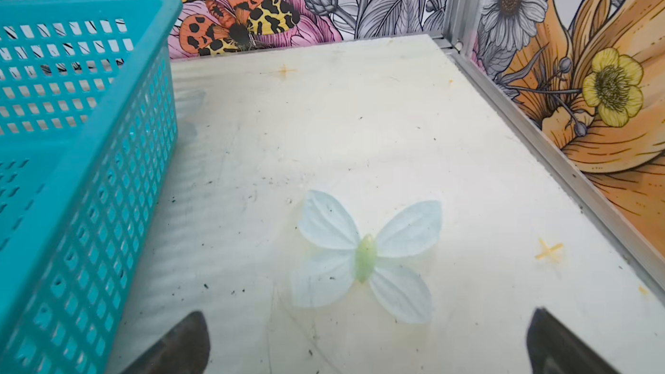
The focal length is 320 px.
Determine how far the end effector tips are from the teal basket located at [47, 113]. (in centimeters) 32.1 cm.
